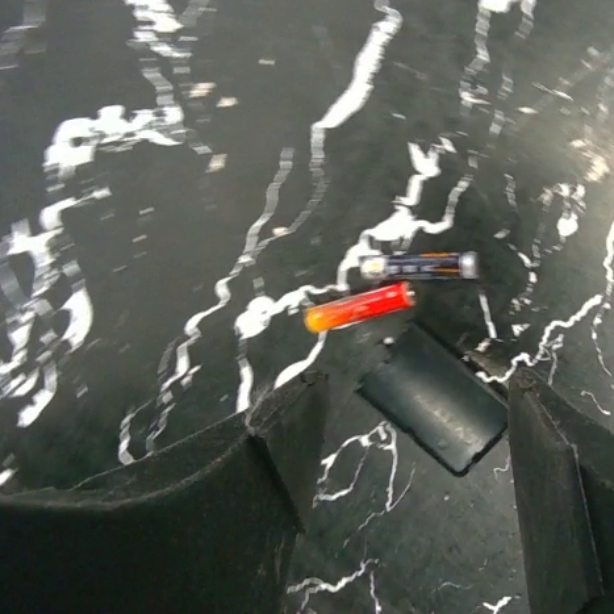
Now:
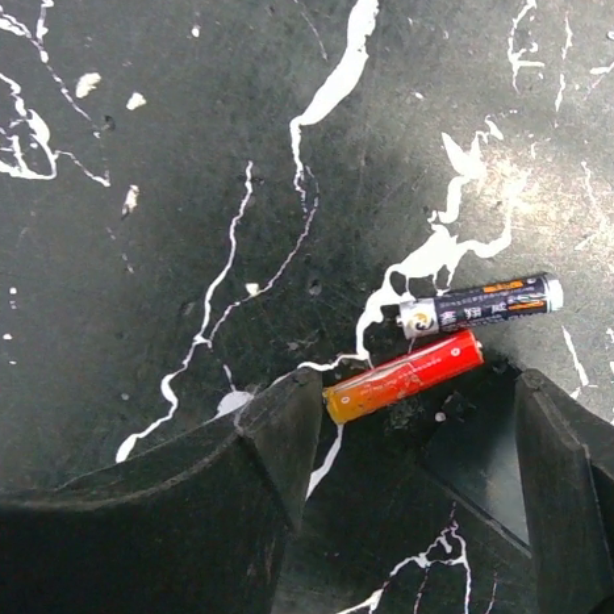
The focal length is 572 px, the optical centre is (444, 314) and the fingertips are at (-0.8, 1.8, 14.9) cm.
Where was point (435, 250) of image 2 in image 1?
[397, 223]
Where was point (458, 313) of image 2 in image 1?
[400, 268]
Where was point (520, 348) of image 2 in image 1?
[449, 303]
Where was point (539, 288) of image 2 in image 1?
[458, 259]
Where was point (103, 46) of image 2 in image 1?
[217, 66]
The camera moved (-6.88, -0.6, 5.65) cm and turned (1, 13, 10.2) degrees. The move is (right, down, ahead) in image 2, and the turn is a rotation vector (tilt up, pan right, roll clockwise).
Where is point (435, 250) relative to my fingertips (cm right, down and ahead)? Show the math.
In image 1: (397, 223)
Lens distortion: small
Without the rotation = (397, 223) rotated by (-1, -13, -10.2) degrees = (247, 251)
Parallax in x = 247 − 435 = -188 px
Pixels from centre = 247 − 444 = -197 px
Depth = (focal length × move right − pixels from centre × move ahead) ÷ parallax = (572 × (-6.88) − (-197) × 5.65) ÷ (-188) = (-3935.36 − (-1113.05)) ÷ (-188) = -2822.31 ÷ (-188) = 15.0 cm
Right of the camera = (x − centre x) × depth ÷ focal length = (435 − 444) × 15.0 ÷ 572 = -0.2 cm
Down from the camera = (y − centre y) × depth ÷ focal length = (250 − 314) × 15.0 ÷ 572 = -1.7 cm
Offset = (right, down, depth) − fingertips = (-0.2, -1.7, 15.0) − (-0.8, 1.8, 14.9) = (0.6, -3.5, 0.1) cm
Would closing now pinch that exact spot? no
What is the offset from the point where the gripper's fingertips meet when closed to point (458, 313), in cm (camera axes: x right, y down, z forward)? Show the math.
In image 1: (400, 268)
Lens distortion: small
Without the rotation = (400, 268) rotated by (-1, -13, -10.2) degrees = (259, 297)
Parallax in x = 259 − 458 = -199 px
Pixels from centre = 259 − 444 = -185 px
Depth = (focal length × move right − pixels from centre × move ahead) ÷ parallax = (572 × (-6.88) − (-185) × 5.65) ÷ (-199) = (-3935.36 − (-1045.25)) ÷ (-199) = -2890.11 ÷ (-199) = 14.5 cm
Right of the camera = (x − centre x) × depth ÷ focal length = (458 − 444) × 14.5 ÷ 572 = 0.4 cm
Down from the camera = (y − centre y) × depth ÷ focal length = (313 − 314) × 14.5 ÷ 572 = 0.0 cm
Offset = (right, down, depth) − fingertips = (0.4, 0.0, 14.5) − (-0.8, 1.8, 14.9) = (1.2, -1.8, -0.4) cm
Would closing now pinch that exact spot? maybe
